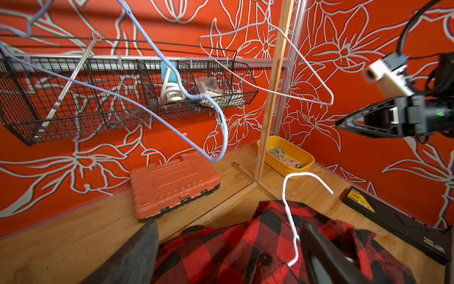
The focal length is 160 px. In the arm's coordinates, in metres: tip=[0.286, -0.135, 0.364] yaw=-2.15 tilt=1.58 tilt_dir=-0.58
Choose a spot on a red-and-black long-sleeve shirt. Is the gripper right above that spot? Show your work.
Red-and-black long-sleeve shirt: at (221, 248)
Going straight down, the gripper lands: below the picture
Error right in the picture ≈ -0.007 m
Error up in the picture ≈ 0.103 m
Picture right, in the arm's axes = (cos(yaw), sin(yaw)) = (cos(-2.15), sin(-2.15)) = (-0.547, -0.837)
Picture up, in the arm's axes = (-sin(yaw), cos(yaw)) = (0.837, -0.547)
Move = error right × picture right + error up × picture up = -0.007 × (-0.547, -0.837) + 0.103 × (0.837, -0.547) = (0.090, -0.050) m
New position = tip + move = (0.286, -0.135) + (0.090, -0.050) = (0.376, -0.185) m
Distance to move = √(0.090² + (-0.050)²) = 0.103 m
Lined up (within 0.02 m)? 0.103 ≥ 0.02, so no
